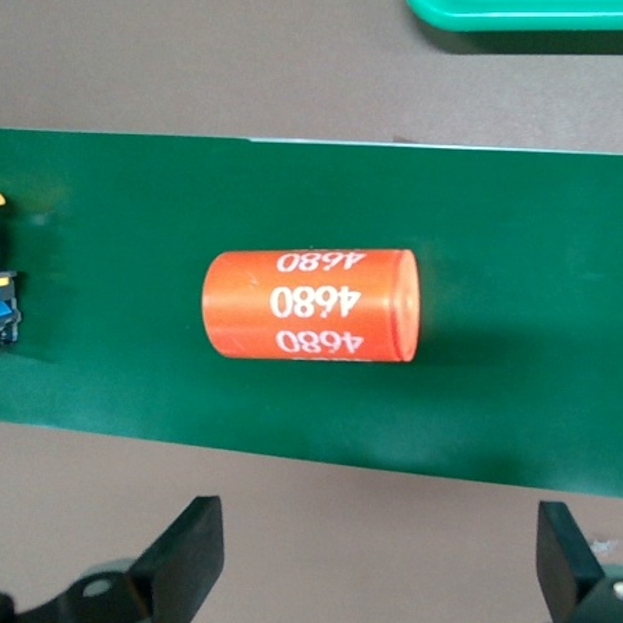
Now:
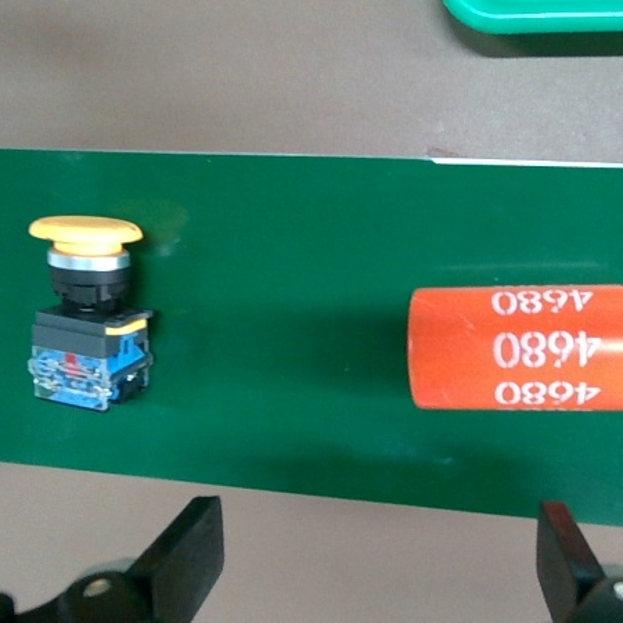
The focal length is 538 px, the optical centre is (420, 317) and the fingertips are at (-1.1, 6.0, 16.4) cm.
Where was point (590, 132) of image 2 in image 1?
[546, 125]
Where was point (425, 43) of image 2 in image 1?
[393, 40]
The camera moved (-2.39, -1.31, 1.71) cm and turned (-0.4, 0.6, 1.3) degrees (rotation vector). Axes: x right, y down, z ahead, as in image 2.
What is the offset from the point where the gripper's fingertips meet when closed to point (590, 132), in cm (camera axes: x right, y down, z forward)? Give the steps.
In image 1: (546, 125)
Lens distortion: small
Corrected for the turn = (546, 125) rotated by (0.4, -0.6, -1.3) degrees = (536, 118)
Parallax in x = 536 - 590 = -54 px
Pixels from centre = 536 - 420 = 116 px
Depth = (focal length * move right - pixels from centre * move ahead) / parallax = (538 * (-2.39) - 116 * 1.71) / (-54) = (-1285.82 - 198.36) / (-54) = -1484.18 / (-54) = 27.5 cm
Right of the camera = (x - centre x) * depth / focal length = (590 - 420) * 27.5 / 538 = 8.7 cm
Down from the camera = (y - centre y) * depth / focal length = (132 - 317) * 27.5 / 538 = -9.5 cm
From the fingertips = (right, down, depth) - fingertips = (8.7, -9.5, 27.5) - (-1.1, 6.0, 16.4) = (9.8, -15.5, 11.1) cm
Between the fingers? no
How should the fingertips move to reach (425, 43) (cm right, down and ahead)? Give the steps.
In image 1: (393, 40)
Lens distortion: small
Corrected for the turn = (393, 40) rotated by (0.4, -0.6, -1.3) degrees = (381, 36)
Parallax in x = 381 - 425 = -44 px
Pixels from centre = 381 - 420 = -39 px
Depth = (focal length * move right - pixels from centre * move ahead) / parallax = (538 * (-2.39) - (-39) * 1.71) / (-44) = (-1285.82 - (-66.69)) / (-44) = -1219.13 / (-44) = 27.7 cm
Right of the camera ~ 0.3 cm
Down from the camera ~ -14.3 cm
From the fingertips = (right, down, depth) - fingertips = (0.3, -14.3, 27.7) - (-1.1, 6.0, 16.4) = (1.4, -20.3, 11.3) cm
Between the fingers? no
